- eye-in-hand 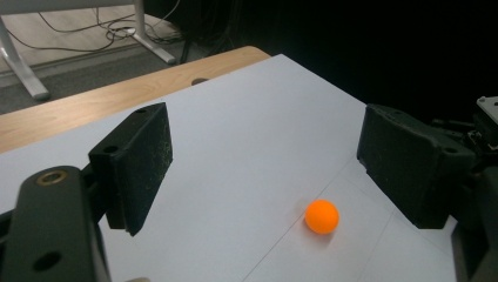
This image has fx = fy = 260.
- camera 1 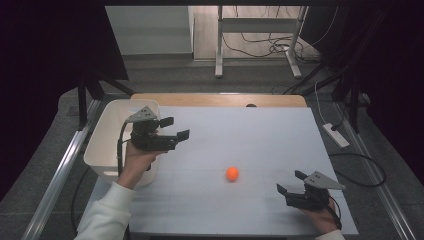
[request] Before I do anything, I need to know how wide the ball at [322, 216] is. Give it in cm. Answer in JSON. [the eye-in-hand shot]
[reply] {"estimate_cm": 4.0}
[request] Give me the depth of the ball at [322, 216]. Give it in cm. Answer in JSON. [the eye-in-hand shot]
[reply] {"estimate_cm": 29.6}
